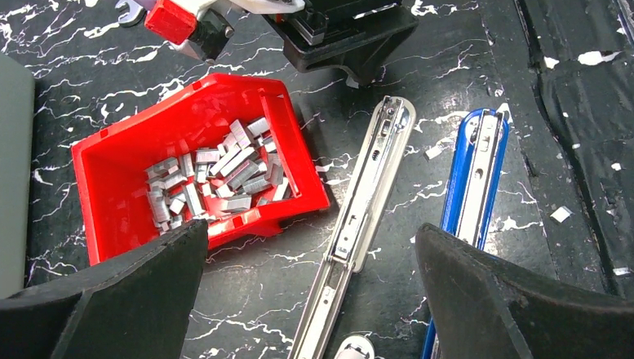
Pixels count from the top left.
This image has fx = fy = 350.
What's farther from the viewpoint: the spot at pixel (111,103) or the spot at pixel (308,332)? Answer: the spot at pixel (111,103)
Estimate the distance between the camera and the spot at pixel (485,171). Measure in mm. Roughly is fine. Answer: 258 mm
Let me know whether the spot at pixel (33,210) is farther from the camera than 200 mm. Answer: yes
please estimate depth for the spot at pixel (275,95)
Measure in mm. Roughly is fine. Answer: 300 mm
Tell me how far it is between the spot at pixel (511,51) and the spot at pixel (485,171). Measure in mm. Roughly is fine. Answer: 123 mm
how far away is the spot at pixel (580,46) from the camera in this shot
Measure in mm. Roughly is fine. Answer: 290 mm
